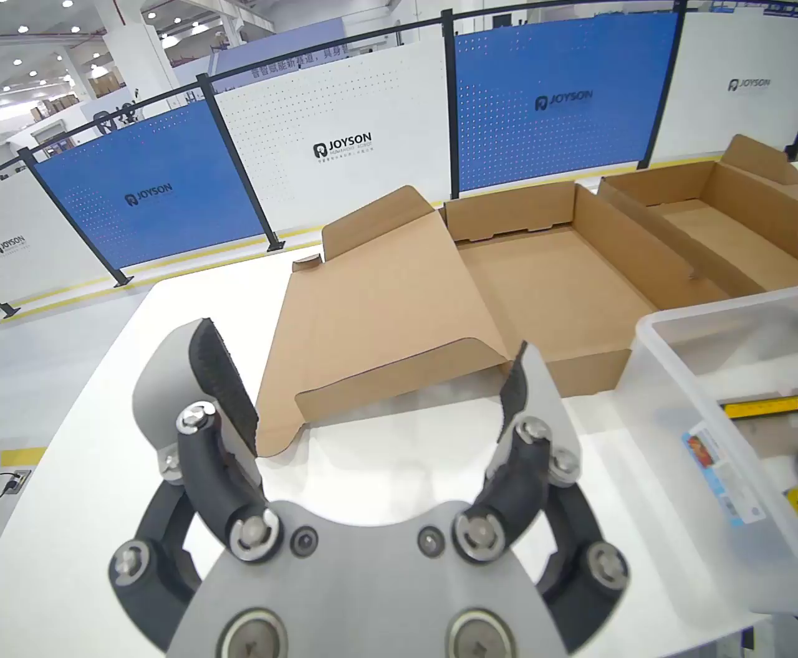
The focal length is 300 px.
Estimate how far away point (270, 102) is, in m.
1.833
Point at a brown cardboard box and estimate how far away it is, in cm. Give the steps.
Location: (400, 309)
Opposite edges: (275, 333), (677, 255)
Span in pixels = √((677 − 275)² + (333 − 255)²) = 409 px
True span ≈ 49.5 cm
Distance = focal length × true span / span in pixels = 300 × 49.5 / 409 = 36.3 cm
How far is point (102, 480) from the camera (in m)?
0.317
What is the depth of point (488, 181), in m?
2.268
